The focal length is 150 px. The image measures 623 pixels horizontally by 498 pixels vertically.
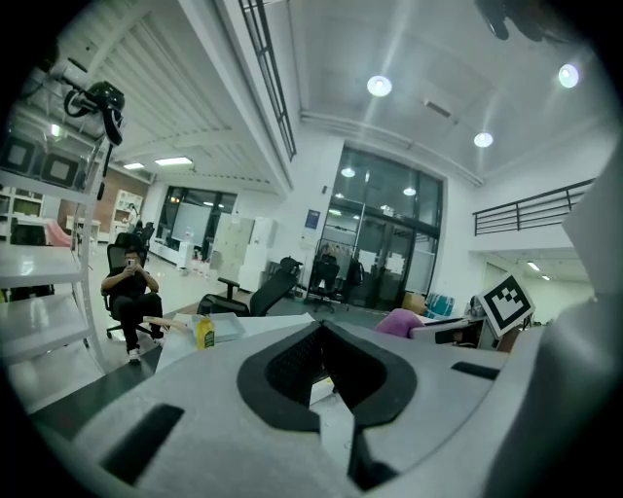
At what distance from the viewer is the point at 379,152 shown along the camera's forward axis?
3.761 meters

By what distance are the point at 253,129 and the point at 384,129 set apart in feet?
11.718

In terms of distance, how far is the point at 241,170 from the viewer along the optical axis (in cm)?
302.4

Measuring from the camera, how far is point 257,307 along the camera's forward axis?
126.3 centimetres

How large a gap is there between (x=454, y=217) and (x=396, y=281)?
9.104 feet

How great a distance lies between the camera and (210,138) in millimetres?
1631

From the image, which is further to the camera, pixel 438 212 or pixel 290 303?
pixel 438 212

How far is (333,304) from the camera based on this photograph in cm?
341.4

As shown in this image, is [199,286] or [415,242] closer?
[199,286]

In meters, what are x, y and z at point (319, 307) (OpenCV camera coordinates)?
(0.045, 1.241, 3.039)

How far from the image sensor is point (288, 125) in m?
2.590

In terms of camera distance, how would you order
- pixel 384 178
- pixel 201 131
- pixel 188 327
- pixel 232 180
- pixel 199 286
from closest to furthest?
pixel 188 327
pixel 201 131
pixel 199 286
pixel 232 180
pixel 384 178

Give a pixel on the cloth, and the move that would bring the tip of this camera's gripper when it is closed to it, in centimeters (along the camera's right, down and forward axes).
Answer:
[400,321], offset (13.2, 6.8, 10.7)

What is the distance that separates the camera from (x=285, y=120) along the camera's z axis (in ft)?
7.822

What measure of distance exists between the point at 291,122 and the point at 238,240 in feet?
10.178

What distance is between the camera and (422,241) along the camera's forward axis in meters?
3.852

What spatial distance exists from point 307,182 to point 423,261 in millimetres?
4001

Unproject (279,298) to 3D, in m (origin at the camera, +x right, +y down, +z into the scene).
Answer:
(-0.322, 0.411, 1.205)
